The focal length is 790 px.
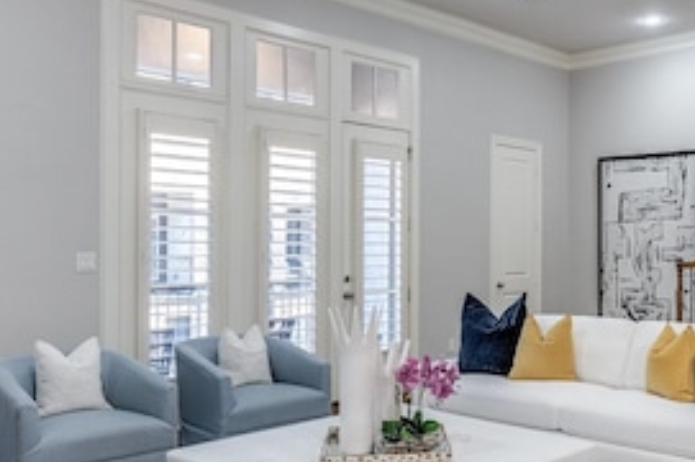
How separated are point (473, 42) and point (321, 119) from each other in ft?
6.25

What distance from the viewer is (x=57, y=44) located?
16.1 feet

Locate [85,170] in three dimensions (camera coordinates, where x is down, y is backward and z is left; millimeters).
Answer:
(-346, -4967, 1466)

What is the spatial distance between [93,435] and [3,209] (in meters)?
1.49

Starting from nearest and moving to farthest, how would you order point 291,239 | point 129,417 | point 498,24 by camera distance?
point 129,417
point 291,239
point 498,24

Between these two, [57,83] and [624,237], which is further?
[624,237]

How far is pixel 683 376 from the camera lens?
12.4ft

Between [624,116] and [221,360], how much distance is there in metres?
4.68

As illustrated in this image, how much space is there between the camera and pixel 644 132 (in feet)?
23.7

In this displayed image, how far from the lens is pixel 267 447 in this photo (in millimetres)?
3258

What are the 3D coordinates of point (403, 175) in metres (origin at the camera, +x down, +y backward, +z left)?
(-0.45, -6.51, -0.49)

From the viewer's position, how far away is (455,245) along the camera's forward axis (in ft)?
22.6

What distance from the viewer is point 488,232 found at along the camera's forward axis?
281 inches

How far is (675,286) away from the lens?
680 cm

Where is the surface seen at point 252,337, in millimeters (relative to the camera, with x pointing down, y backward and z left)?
(640, -4912, 531)

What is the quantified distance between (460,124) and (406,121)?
0.65 meters

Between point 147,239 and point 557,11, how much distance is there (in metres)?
3.71

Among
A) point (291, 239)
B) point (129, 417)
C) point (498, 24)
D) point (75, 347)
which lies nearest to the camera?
point (129, 417)

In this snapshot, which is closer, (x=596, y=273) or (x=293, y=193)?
(x=293, y=193)

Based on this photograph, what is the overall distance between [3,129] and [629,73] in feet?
17.7

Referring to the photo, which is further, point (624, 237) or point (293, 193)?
point (624, 237)

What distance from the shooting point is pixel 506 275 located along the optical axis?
7308mm

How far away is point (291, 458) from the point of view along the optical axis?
3.09m
